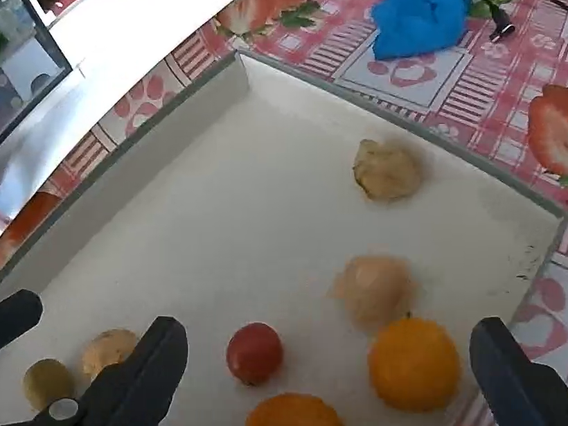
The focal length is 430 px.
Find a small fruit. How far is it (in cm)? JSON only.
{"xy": [255, 354], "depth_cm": 16.4}
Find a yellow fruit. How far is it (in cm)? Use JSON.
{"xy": [413, 357], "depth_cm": 13.9}
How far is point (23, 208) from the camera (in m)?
0.21
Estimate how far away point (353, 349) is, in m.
0.17
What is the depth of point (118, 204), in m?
0.23
